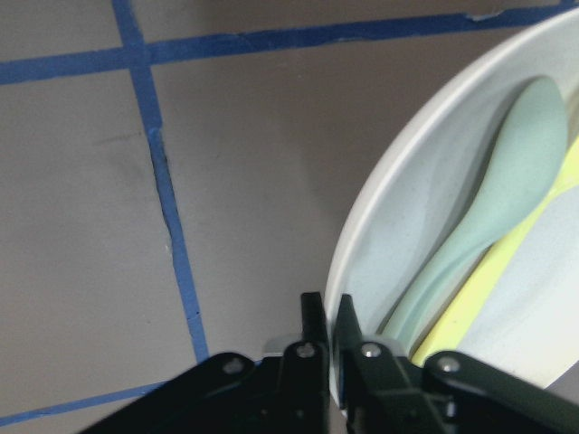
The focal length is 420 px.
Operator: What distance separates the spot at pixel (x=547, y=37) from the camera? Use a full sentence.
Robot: Measured from the camera, the spot at pixel (x=547, y=37) is 5.0 inches away.
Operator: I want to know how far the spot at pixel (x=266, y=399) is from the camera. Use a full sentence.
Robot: From the viewpoint of this photo, the spot at pixel (x=266, y=399) is 3.3 inches away.
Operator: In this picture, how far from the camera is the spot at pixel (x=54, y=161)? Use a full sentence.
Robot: From where the picture was taken, the spot at pixel (x=54, y=161) is about 8.5 inches away.
